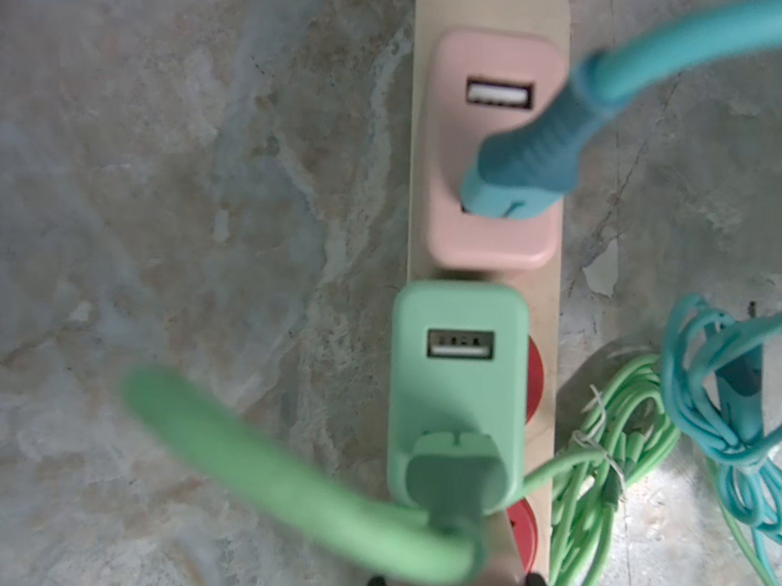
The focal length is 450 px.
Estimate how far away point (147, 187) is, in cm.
14.9
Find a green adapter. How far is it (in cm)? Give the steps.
Location: (460, 324)
Endpoints: (389, 405), (524, 410)
Size in the image = √((524 − 389)² + (410 − 405)²) = 135 px
Physical size ≈ 2.8 cm
Depth = focal length × physical size ÷ size in the image = 450 × 2.8 ÷ 135 = 9.3 cm
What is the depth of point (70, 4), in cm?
14.1
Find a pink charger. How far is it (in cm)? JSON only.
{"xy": [495, 75], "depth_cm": 12.0}
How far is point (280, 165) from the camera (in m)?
0.155
